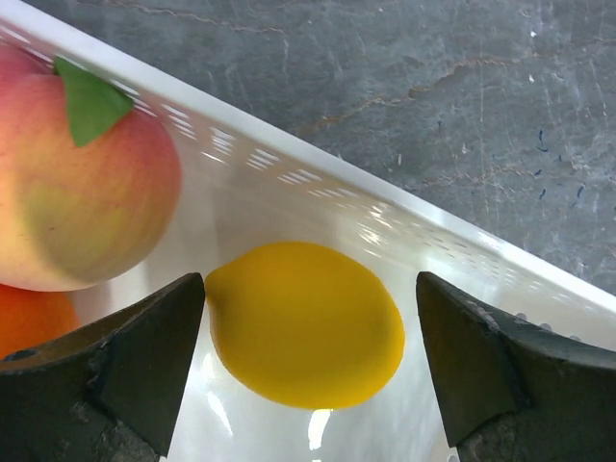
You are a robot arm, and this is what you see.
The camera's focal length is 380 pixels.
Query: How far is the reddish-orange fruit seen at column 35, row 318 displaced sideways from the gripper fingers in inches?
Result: left 3.7 inches
